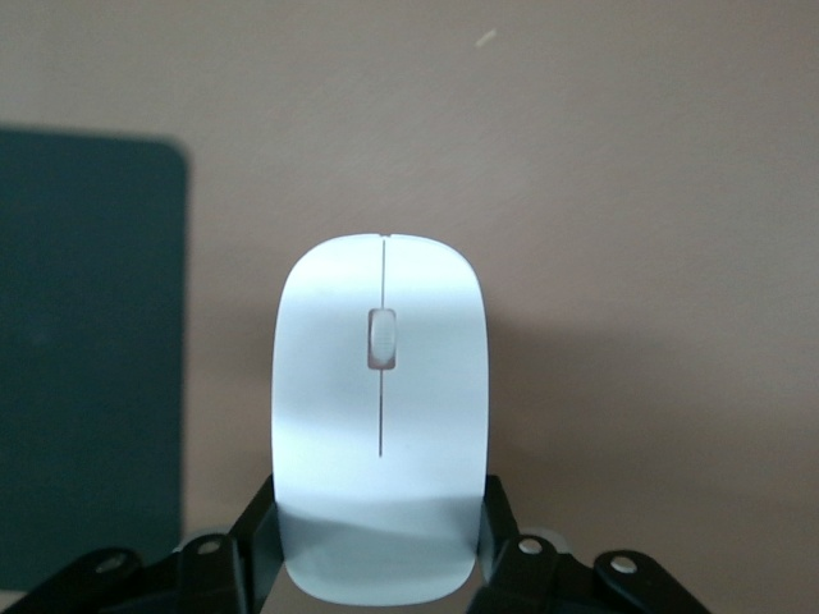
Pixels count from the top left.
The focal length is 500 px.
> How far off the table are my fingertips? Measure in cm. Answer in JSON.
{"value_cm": 5.3}
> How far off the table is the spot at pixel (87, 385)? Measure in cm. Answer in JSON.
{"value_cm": 0.0}
